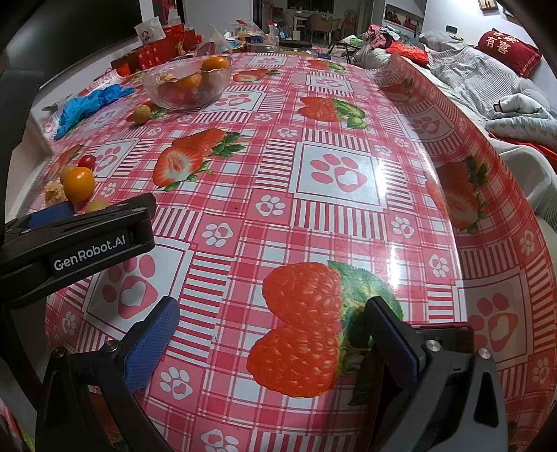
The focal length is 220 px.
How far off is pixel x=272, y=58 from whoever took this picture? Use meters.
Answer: 0.393 meters.
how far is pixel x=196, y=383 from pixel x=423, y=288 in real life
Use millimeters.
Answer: 146 millimeters.
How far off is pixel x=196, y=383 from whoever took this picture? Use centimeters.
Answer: 8.4 centimeters.
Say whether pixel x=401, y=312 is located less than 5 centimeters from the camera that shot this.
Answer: No.
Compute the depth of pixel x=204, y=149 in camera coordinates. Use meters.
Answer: 0.185 meters.
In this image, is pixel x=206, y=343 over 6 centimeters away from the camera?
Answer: Yes.
